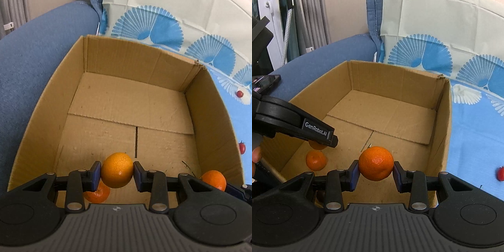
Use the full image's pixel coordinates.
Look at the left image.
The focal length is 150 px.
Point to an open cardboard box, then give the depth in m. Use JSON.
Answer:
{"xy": [128, 58], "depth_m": 0.293}

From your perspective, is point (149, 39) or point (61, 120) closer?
point (61, 120)

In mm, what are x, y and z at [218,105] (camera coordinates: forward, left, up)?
(232, -176, 39)

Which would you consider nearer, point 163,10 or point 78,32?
point 78,32

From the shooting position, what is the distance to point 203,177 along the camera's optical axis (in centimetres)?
13.3

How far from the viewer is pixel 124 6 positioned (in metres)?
0.375

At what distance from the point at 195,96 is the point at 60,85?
28.8cm

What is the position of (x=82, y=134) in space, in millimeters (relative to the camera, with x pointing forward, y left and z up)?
(246, 75, -15)

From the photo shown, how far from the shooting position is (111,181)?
0.400 ft

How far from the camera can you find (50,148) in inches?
7.41

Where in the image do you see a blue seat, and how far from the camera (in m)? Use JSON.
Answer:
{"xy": [15, 77], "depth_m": 0.141}

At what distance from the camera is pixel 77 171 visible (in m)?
0.097

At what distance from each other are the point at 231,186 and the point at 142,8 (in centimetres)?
54.8

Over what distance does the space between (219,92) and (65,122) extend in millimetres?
300

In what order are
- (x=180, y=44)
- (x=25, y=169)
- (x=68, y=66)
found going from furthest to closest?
(x=180, y=44) > (x=68, y=66) > (x=25, y=169)

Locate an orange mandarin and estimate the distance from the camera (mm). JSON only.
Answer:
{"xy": [117, 169], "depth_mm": 123}

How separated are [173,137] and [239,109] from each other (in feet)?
1.292

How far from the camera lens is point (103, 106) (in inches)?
11.18

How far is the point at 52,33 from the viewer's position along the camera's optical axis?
0.218 metres

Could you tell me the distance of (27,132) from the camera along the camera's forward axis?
0.398ft
